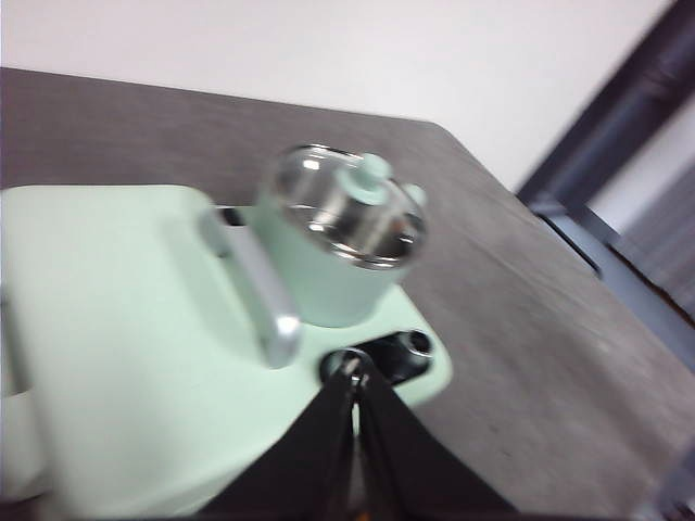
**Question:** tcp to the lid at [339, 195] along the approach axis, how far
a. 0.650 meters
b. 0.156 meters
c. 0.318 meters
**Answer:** c.

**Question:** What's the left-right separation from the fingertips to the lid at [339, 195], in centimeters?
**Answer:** Left by 1.5 centimeters.

